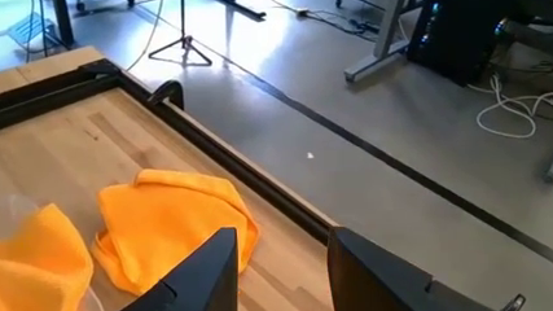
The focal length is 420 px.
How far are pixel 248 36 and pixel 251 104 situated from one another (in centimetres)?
90.6

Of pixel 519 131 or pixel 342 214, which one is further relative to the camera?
pixel 519 131

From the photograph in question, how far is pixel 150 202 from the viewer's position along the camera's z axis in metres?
0.51

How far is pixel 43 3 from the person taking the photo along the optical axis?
2955 mm

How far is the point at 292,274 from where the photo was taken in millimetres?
516

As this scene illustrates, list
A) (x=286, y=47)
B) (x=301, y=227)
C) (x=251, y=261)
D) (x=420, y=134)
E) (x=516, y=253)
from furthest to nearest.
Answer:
1. (x=286, y=47)
2. (x=420, y=134)
3. (x=516, y=253)
4. (x=301, y=227)
5. (x=251, y=261)

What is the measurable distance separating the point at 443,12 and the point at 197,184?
2.77m

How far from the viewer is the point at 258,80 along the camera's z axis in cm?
263.7

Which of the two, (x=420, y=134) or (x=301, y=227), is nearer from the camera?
(x=301, y=227)

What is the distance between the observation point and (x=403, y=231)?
179.8 cm

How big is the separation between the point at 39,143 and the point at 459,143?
7.188 feet

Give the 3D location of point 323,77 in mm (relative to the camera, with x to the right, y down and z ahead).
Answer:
(295, -502, 2766)

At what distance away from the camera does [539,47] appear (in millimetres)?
2962

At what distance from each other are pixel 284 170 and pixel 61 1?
178.8 cm

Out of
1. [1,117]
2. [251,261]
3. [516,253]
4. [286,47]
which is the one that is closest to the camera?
[251,261]

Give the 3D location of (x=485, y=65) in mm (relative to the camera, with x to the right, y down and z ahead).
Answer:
(1368, -590, 2885)

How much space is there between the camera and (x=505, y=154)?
7.601 feet

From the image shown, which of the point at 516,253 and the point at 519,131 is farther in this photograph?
the point at 519,131

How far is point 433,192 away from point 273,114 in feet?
3.02

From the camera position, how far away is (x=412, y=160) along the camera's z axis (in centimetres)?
218.7

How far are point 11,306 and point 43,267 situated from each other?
3.3 cm

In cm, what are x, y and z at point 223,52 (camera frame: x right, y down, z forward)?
(-36.7, -70.1, 288.9)

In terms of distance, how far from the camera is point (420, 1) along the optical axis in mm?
3361
